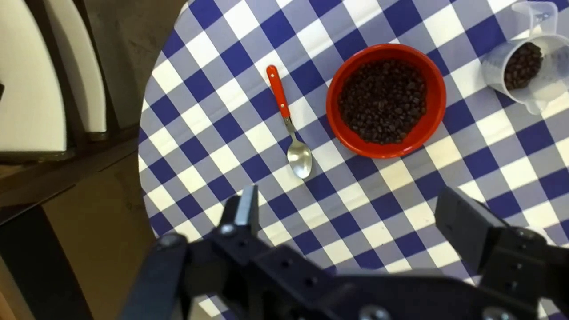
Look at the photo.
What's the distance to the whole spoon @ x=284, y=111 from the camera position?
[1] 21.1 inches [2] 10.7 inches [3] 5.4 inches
[1]
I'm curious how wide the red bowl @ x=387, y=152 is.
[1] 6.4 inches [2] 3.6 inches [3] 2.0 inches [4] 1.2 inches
[1]
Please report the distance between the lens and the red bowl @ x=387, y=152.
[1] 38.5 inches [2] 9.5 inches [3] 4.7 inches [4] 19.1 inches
[4]
